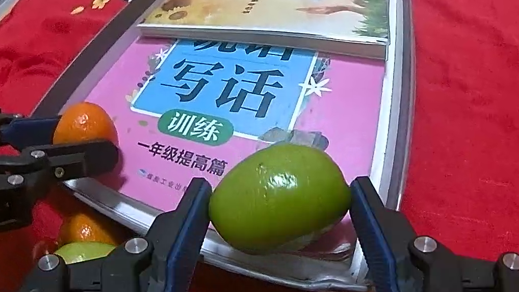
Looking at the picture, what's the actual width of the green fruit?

4.8 centimetres.

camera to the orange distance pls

14.8 centimetres.

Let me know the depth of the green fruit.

9.7 centimetres.

